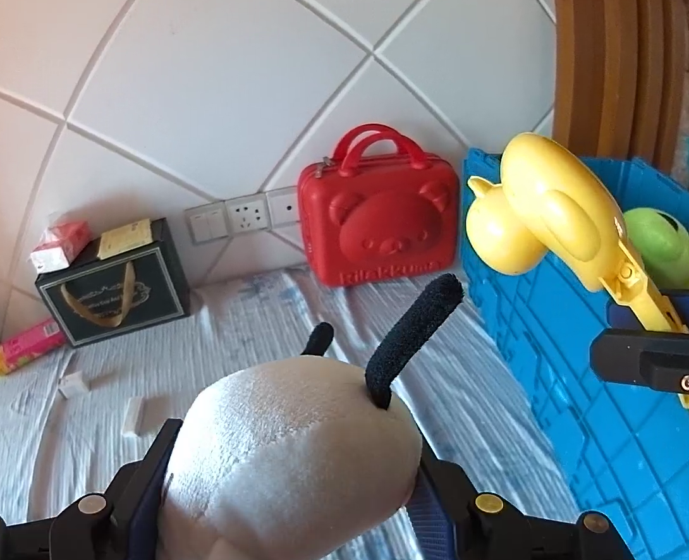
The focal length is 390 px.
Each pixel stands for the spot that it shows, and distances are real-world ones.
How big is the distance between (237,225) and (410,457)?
2.430 feet

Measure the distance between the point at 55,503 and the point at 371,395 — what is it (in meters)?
0.596

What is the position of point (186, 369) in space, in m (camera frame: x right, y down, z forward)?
(-0.267, 0.150, 0.612)

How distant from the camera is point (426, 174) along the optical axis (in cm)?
66.6

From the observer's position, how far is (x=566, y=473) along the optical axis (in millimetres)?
355

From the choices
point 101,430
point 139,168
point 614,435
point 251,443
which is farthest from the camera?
point 139,168

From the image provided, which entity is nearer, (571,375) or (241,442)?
(241,442)

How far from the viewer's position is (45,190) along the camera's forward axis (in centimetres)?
59.7

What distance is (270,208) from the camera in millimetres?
776

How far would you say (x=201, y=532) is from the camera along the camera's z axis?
69 millimetres

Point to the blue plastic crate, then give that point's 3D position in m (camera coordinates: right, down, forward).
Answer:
(585, 398), at (0.246, 0.109, 0.325)

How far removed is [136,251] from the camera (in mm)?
611

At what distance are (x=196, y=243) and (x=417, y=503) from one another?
2.512ft

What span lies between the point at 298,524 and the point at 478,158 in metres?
0.541

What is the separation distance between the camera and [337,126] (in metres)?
0.727

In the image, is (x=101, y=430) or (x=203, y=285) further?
(x=203, y=285)

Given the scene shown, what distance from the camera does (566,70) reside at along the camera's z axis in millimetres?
675

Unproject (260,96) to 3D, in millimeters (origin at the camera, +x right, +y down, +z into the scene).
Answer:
(-145, -344, 655)
